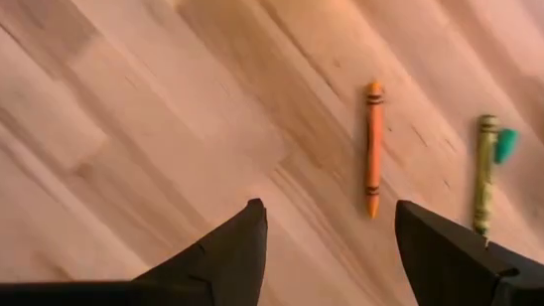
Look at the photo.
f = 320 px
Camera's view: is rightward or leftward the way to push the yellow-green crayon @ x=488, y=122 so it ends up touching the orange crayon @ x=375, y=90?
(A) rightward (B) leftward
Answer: B
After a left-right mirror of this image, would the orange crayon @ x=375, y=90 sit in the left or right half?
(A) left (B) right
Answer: A
